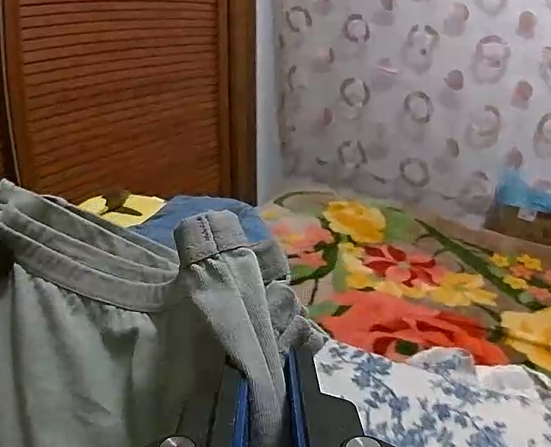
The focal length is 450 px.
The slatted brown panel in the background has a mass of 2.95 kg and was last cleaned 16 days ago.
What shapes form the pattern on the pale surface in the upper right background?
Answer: Rings and round spots
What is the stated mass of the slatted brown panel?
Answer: 2.95 kg
From the camera's point of view, how much farther is the floral blanket @ column 474, row 291 than the pants @ column 69, row 334 (cm)? Just the number.
Answer: 85.6
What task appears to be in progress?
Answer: The gripper is handling a grey garment on a bed, possibly to fold or sort it.
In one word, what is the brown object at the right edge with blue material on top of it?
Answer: Box
How far apart, point to point, are the floral blanket @ column 474, row 291 and the pants @ column 69, row 334 (cm)? Just the number.
Answer: 103.5
